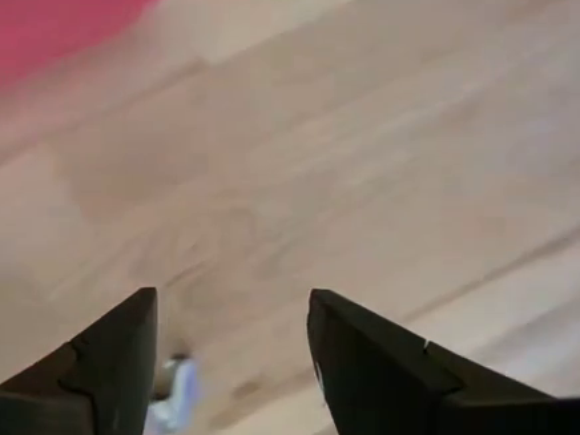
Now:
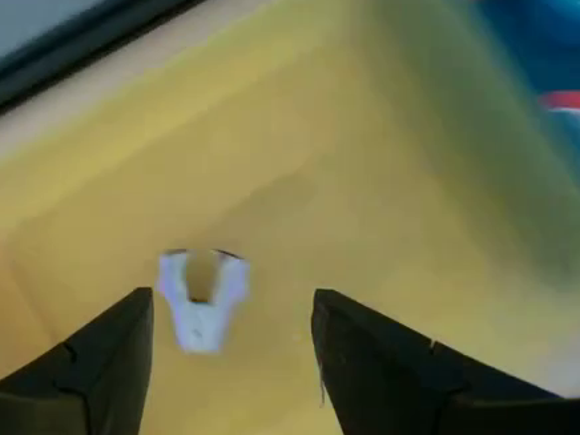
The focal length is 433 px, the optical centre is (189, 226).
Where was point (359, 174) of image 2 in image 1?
out of view
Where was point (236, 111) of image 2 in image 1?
out of view
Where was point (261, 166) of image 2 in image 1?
out of view
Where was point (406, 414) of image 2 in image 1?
on the gripper
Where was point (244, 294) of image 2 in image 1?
out of view
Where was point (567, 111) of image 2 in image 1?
out of view
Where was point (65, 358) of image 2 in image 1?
on the gripper
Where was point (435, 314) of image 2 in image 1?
out of view
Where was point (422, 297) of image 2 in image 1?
out of view
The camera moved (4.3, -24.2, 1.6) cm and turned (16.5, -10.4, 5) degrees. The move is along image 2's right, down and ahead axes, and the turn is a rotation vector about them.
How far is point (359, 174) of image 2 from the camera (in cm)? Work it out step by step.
In image 1: out of view, so can't triangulate
Depth by eye ≈ 23.2 cm
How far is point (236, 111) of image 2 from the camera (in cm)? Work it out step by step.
In image 1: out of view, so can't triangulate
Depth by eye ≈ 23.2 cm
